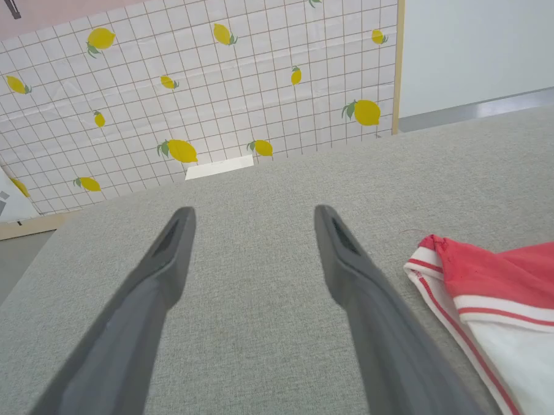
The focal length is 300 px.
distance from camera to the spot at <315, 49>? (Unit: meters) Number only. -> 0.829
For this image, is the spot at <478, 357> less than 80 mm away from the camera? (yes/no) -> No.
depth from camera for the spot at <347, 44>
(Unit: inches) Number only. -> 33.0
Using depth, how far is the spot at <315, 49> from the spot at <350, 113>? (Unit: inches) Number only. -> 9.0
